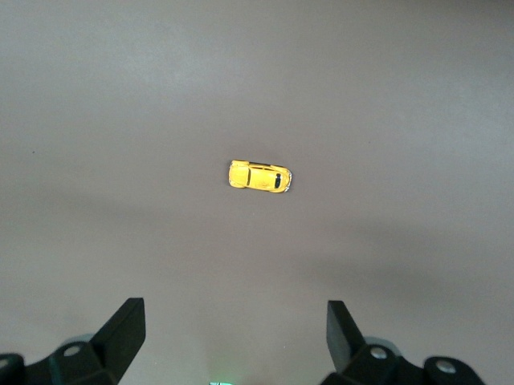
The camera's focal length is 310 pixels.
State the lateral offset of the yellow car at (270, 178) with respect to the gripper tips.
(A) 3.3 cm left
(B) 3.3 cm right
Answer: B
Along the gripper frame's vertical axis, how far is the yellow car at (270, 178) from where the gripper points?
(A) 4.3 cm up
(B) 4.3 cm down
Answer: A
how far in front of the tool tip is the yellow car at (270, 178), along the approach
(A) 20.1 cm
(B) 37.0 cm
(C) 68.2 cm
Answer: B
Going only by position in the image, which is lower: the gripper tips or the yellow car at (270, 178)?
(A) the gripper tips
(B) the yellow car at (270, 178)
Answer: A
